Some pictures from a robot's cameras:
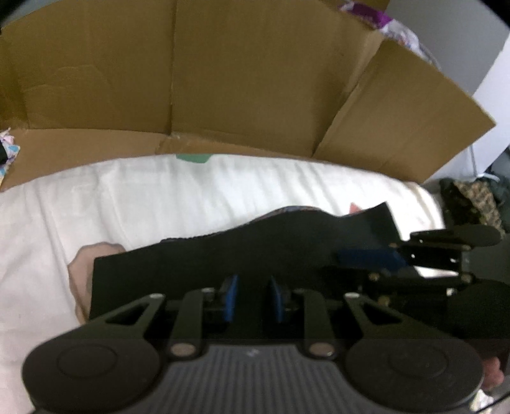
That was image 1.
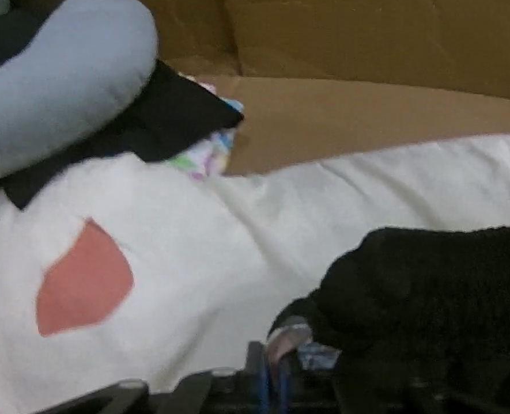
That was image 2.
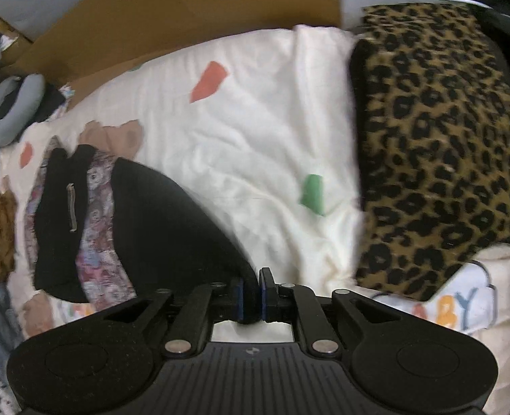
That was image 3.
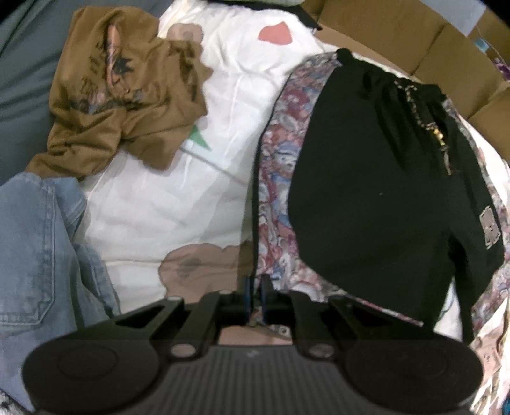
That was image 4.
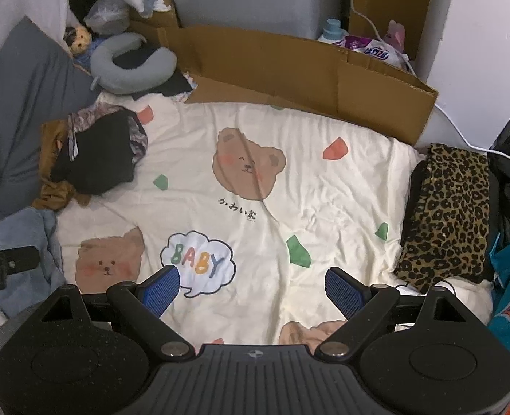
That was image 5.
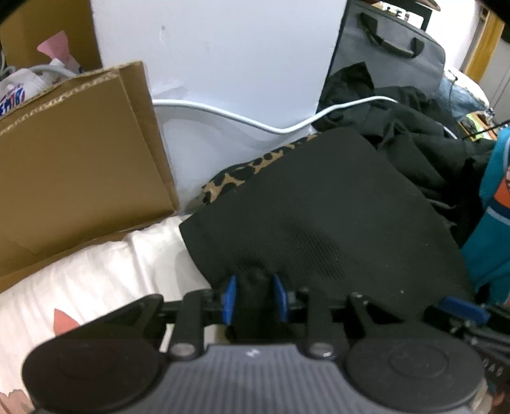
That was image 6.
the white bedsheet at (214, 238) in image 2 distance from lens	284 mm
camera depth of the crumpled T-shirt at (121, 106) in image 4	268 mm
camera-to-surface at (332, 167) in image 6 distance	206 mm
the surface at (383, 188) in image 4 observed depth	302 mm
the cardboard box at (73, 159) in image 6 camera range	144 mm
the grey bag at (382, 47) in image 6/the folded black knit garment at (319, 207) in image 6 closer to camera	the folded black knit garment
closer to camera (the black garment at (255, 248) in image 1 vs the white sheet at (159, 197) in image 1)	the black garment
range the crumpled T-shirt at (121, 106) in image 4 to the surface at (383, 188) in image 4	391 mm
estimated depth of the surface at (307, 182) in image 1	289 mm
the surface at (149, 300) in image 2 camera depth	250 mm
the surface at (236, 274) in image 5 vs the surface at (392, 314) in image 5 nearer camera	the surface at (392, 314) in image 5
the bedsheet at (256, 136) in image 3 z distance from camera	308 mm
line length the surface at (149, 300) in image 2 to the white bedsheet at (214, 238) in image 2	62 mm
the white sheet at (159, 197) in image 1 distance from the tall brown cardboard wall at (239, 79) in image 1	157 mm
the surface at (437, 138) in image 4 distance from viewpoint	329 mm
